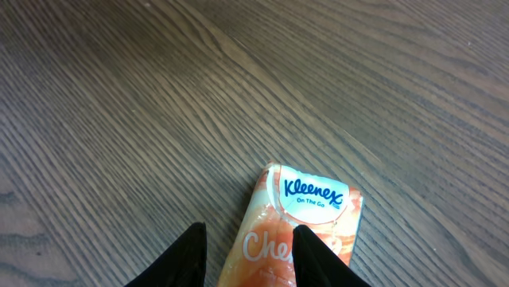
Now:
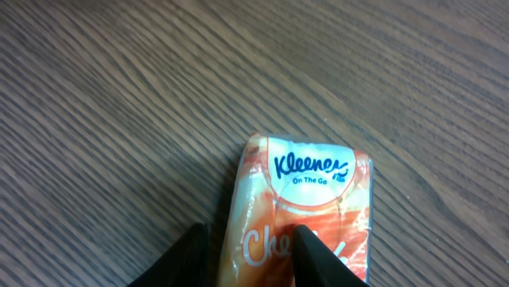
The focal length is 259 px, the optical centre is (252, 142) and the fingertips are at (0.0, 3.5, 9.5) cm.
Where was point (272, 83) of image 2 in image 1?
[318, 139]
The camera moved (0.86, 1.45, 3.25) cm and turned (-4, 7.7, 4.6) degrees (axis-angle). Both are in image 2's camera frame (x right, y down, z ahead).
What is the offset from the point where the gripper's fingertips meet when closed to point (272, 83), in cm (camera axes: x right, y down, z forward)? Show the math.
Match in image 1: (318, 139)
Lens distortion: small
Corrected for the turn = (318, 139) rotated by (4, -7.7, -4.6) degrees = (281, 117)
Parallax in y = 117 - 83 = 34 px
Pixels from centre = 117 - 142 = -25 px
Depth = (focal length * move down - pixels from centre * move ahead) / parallax = (259 * 1.45 - (-25) * 3.25) / 34 = (375.55 - (-81.25)) / 34 = 456.8 / 34 = 13.4 cm
Right of the camera = (x - centre x) * depth / focal length = (272 - 252) * 13.4 / 259 = 1.0 cm
Down from the camera = (y - centre y) * depth / focal length = (83 - 142) * 13.4 / 259 = -3.1 cm
Offset = (right, down, depth) - fingertips = (1.0, -3.1, 13.4) - (0.0, 3.5, 9.5) = (1.0, -6.6, 3.9) cm
Between the fingers? no
